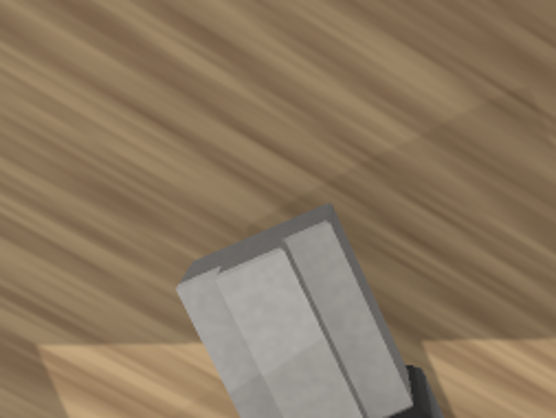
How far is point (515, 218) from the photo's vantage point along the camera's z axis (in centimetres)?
7.3

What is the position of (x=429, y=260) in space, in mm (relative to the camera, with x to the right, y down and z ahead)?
(12, 4, 74)

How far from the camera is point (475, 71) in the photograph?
0.233 feet

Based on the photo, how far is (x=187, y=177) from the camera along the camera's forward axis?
7.4cm

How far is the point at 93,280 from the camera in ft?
0.252

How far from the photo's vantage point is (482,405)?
0.077 m

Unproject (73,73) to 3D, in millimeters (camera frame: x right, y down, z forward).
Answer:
(-15, -10, 73)

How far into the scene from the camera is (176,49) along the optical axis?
0.238 feet

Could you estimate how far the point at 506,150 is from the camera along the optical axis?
0.237 feet

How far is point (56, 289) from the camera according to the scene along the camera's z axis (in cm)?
7.7
